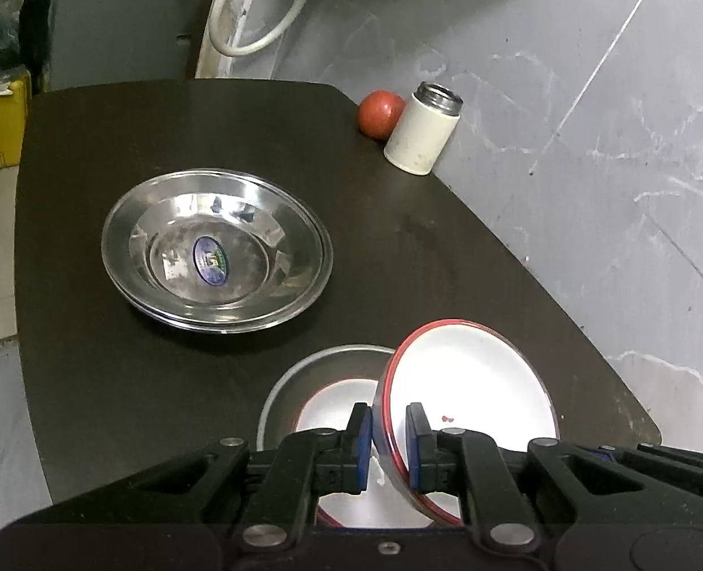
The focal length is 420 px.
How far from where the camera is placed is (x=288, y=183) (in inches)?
16.11

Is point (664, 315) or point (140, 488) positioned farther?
point (664, 315)

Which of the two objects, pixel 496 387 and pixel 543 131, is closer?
pixel 496 387

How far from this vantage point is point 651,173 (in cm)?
32.1

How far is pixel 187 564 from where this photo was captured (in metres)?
0.047

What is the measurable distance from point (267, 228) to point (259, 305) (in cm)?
8.3

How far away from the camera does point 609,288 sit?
0.384 meters

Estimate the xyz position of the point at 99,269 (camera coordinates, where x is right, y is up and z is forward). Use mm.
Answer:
(-182, 14, 263)

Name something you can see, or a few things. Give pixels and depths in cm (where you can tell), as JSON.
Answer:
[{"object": "dark table", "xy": [441, 240], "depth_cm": 43.2}, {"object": "grey bowl", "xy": [294, 392]}, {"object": "steel bowl", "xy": [294, 217], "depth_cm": 32.7}, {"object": "white canister", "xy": [422, 128], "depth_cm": 47.4}, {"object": "blue oval sticker", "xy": [210, 261], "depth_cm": 29.3}]

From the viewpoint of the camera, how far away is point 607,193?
1.197ft

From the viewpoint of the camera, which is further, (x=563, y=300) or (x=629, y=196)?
(x=563, y=300)

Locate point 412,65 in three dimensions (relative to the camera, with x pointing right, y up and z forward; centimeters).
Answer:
(7.9, 31.1, 52.7)

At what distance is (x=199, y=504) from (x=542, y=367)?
0.348m

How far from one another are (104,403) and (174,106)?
0.383 metres

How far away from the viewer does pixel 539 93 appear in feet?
1.308

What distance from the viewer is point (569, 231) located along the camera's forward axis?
41.0 centimetres

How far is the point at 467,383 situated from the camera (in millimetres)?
171

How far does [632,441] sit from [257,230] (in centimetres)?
39.4
